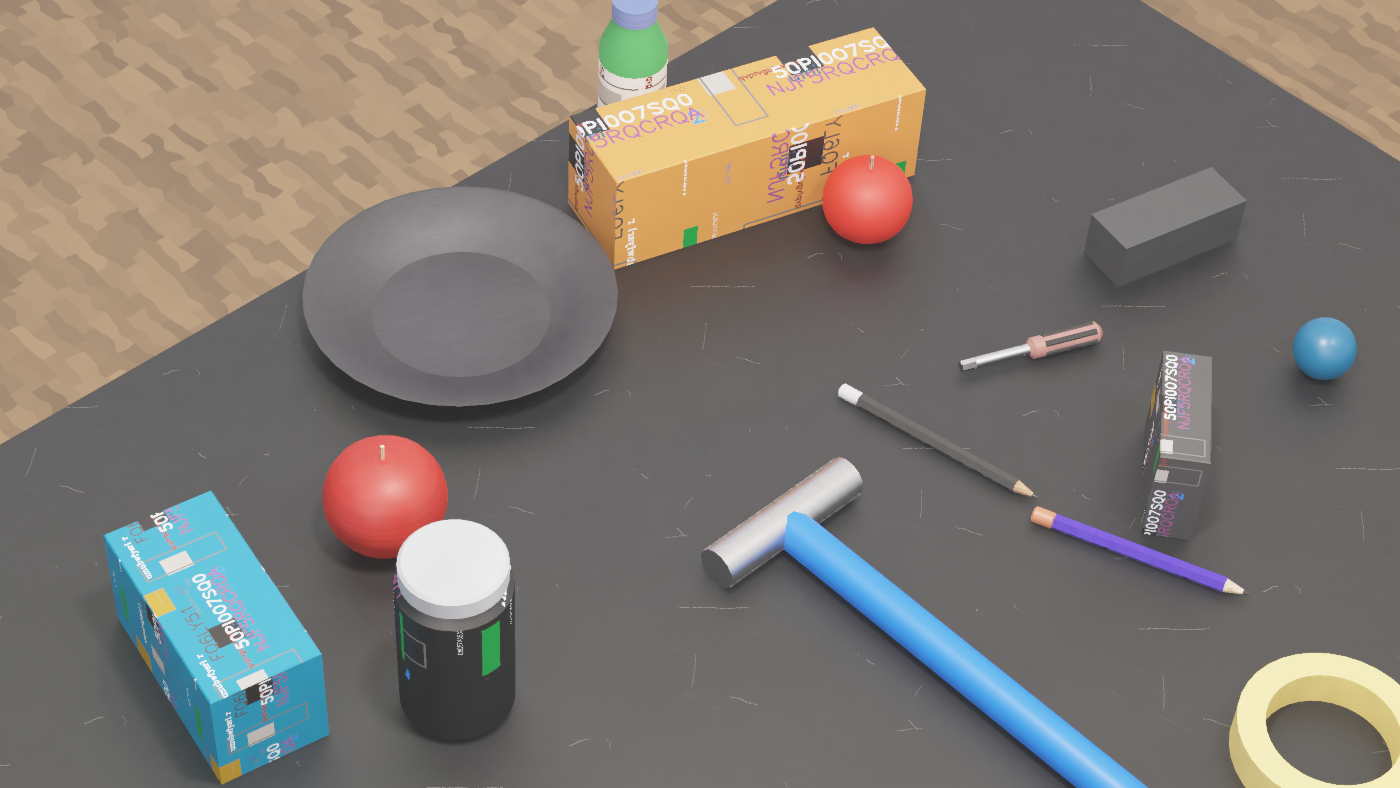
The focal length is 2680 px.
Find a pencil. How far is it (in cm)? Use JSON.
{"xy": [1135, 551], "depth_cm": 160.0}
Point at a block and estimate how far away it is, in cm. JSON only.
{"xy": [1164, 226], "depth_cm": 176.1}
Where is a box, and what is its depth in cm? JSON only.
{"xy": [1177, 445], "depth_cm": 157.7}
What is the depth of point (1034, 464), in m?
1.657
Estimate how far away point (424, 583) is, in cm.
141.3
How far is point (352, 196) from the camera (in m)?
3.002
